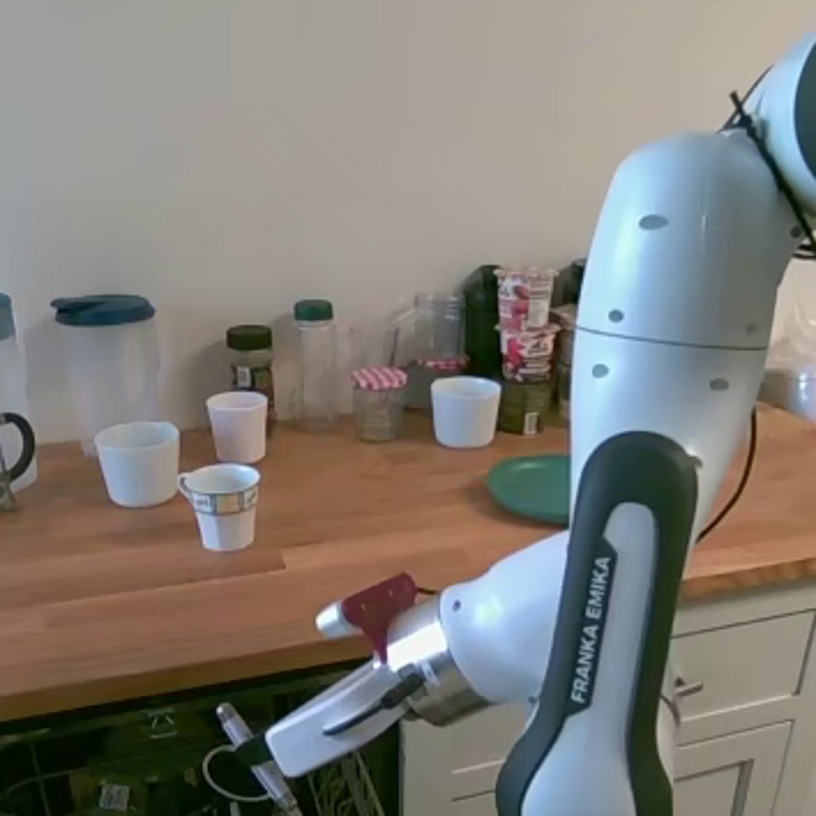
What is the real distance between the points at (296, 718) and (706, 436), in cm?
30.1
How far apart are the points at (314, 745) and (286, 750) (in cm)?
2.0
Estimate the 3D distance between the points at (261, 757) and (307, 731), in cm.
13.6
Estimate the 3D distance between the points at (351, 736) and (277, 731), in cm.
5.0
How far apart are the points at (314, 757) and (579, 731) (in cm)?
17.5
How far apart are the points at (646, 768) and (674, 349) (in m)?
0.23
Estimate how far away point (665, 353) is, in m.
0.49
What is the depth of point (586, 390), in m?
0.52
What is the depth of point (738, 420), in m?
0.51
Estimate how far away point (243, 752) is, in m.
0.72
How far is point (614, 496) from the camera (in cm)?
48.7
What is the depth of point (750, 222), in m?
0.48
